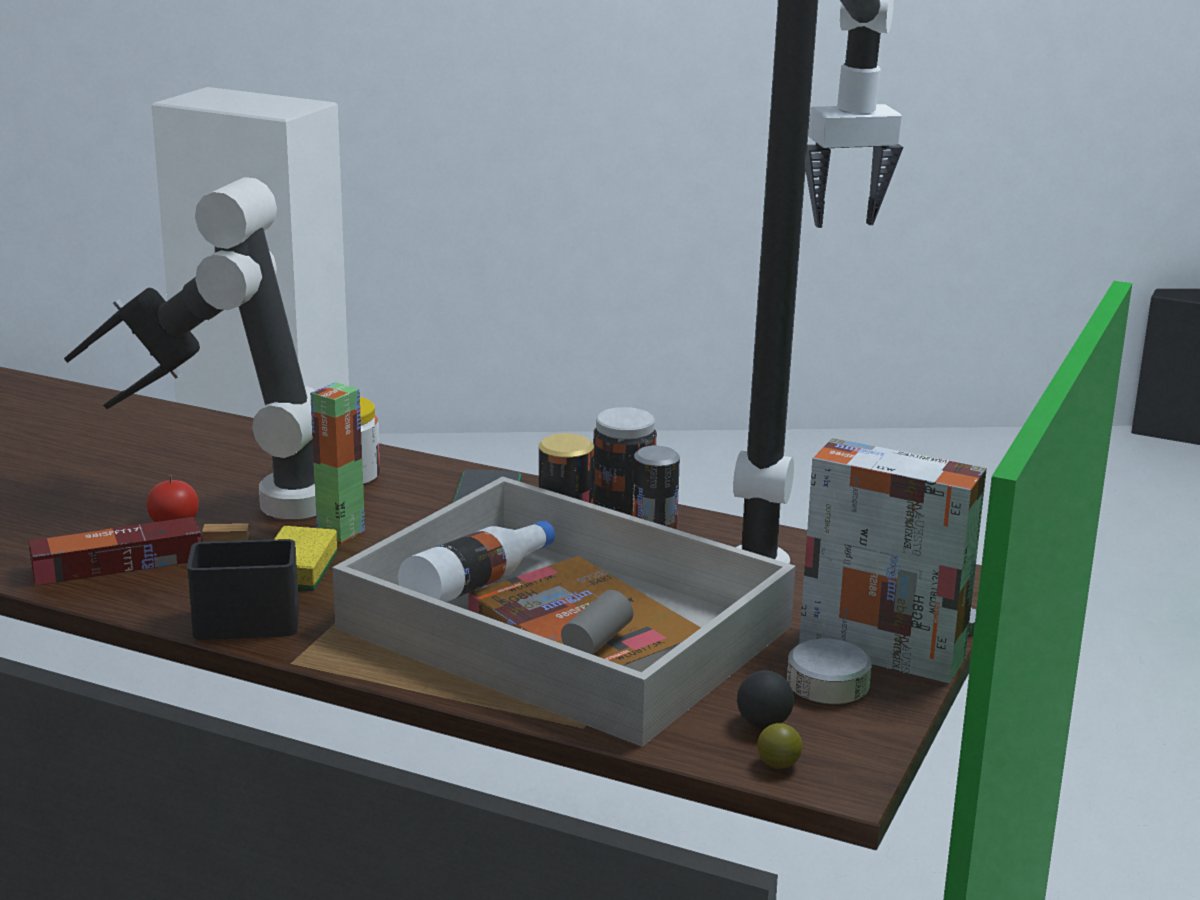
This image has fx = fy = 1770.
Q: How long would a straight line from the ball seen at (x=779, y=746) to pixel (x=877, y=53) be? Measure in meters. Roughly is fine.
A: 1.0
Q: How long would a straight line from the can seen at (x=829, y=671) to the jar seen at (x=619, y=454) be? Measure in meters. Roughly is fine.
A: 0.5
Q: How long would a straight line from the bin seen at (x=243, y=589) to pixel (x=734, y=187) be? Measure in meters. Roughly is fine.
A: 2.7
